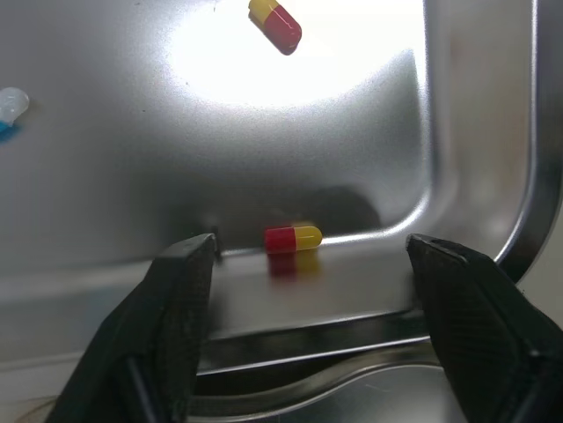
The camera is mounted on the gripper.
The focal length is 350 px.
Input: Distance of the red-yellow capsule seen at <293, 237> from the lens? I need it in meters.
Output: 0.112
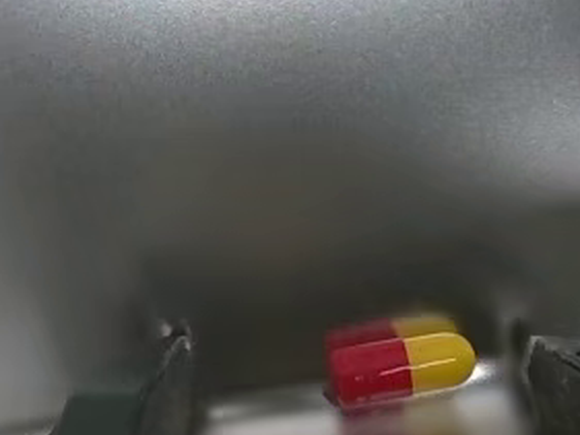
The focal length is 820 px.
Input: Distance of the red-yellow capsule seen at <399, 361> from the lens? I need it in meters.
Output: 0.102
